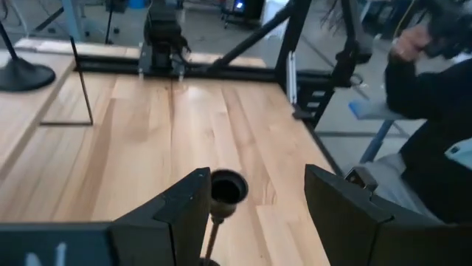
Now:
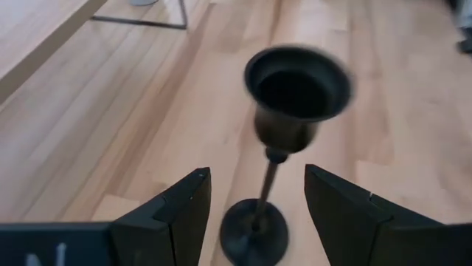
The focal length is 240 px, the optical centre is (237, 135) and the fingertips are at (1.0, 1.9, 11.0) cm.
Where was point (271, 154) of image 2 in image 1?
[215, 219]
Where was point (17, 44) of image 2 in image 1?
out of view
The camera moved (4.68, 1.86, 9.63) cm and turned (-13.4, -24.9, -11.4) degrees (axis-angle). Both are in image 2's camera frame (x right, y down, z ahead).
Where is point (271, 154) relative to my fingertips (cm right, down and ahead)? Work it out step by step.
Match in image 1: (215, 219)
Lens distortion: small
Without the rotation = (215, 219) rotated by (13.4, 24.9, 11.4) degrees = (310, 166)
Shift in x = 310 − 271 = 39 px
Pixels from centre = 310 − 237 = 73 px
Depth = (focal length × move right − pixels from centre × move ahead) ÷ shift = (240 × 4.68 − 73 × 9.63) ÷ 39 = (1123.2 − 702.99) ÷ 39 = 420.21 ÷ 39 = 10.8 cm
Right of the camera = (x − centre x) × depth ÷ focal length = (271 − 237) × 10.8 ÷ 240 = 1.5 cm
Down from the camera = (y − centre y) × depth ÷ focal length = (154 − 135) × 10.8 ÷ 240 = 0.9 cm
Offset = (right, down, depth) − fingertips = (1.5, 0.9, 10.8) − (1.0, 1.9, 11.0) = (0.5, -1.0, -0.2) cm
Would closing now pinch that exact spot? maybe
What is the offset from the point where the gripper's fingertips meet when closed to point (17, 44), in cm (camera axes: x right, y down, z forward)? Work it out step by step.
Match in image 1: out of view, so can't triangulate
Depth ≈ 17.7 cm
Right of the camera ≈ -16.5 cm
Down from the camera ≈ -6.7 cm
Offset = (right, down, depth) − fingertips = (-16.5, -6.7, 17.7) − (1.0, 1.9, 11.0) = (-17.5, -8.6, 6.7) cm
Would closing now pinch that exact spot? no
